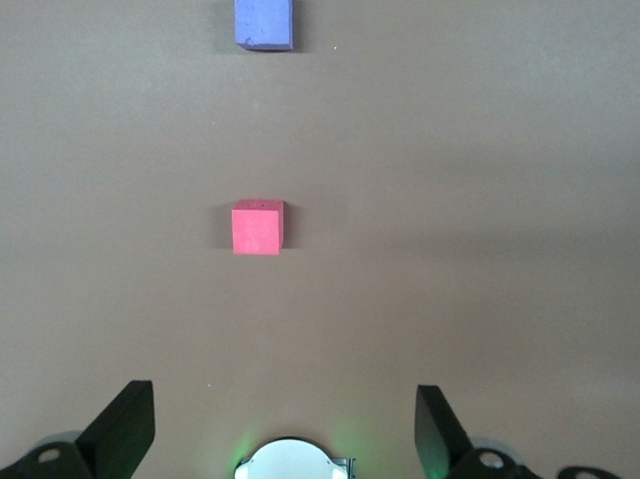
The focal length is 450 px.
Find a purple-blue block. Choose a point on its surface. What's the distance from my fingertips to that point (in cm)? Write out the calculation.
Where the fingertips would meet: at (285, 410), depth ≈ 16.4 cm
Purple-blue block: at (262, 5), depth ≈ 48.9 cm
Forward = object depth − fingertip depth = 48.9 − 16.4 = 32.5 cm
Right of the fingertips ≈ -4.6 cm
Down from the fingertips ≈ -32.5 cm
Straight-line distance = √(forward² + right² + down²) = √(32.5² + (-4.6)² + (-32.5)²) = 46.2 cm
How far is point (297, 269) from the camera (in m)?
0.645
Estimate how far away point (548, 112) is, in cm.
57.0
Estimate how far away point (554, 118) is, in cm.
57.2
